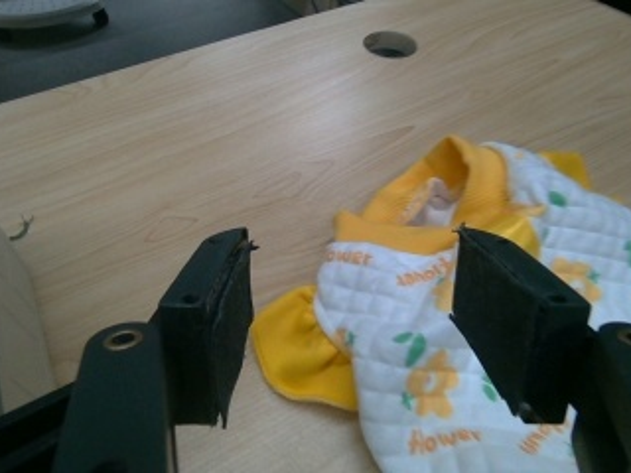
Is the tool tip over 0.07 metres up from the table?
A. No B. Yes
B

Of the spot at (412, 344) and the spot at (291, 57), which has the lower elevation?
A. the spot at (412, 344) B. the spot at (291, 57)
B

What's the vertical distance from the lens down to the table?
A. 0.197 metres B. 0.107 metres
A

